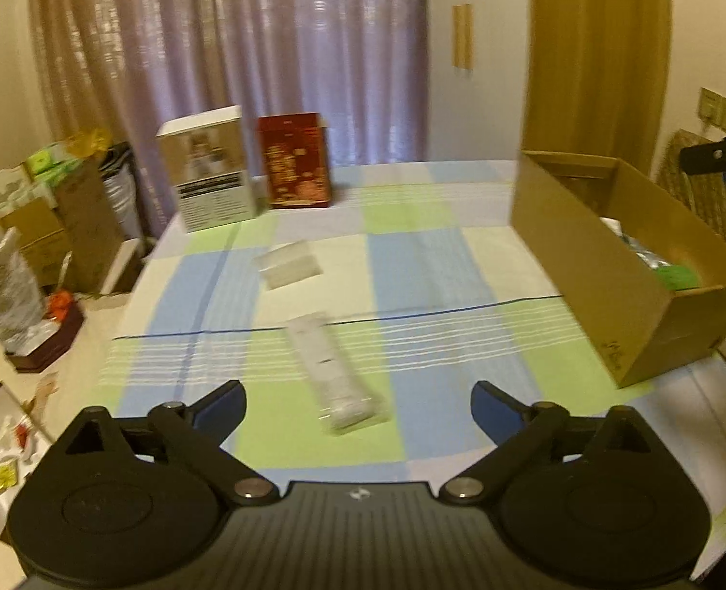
Of the cardboard box at 623,283 and the spot at 548,50, nearest the camera position is the cardboard box at 623,283.
Along the camera's viewing axis, the spot at 349,223 is 0.562 m out.
The Euclidean distance from the spot at 548,50 to the cardboard box at 623,283 measures 0.632 m.
The camera sees the spot at 245,536 at a depth of 0.046 m.
In the comparison between the spot at 563,300 and the spot at 441,196, the closer to the camera is the spot at 563,300.
The camera is separated from the spot at 543,115 by 0.691 m.
The spot at 580,23 has a depth from the camera of 0.531 m.
A string stretched from the spot at 563,300 to the spot at 580,23 would measure 0.683 m.
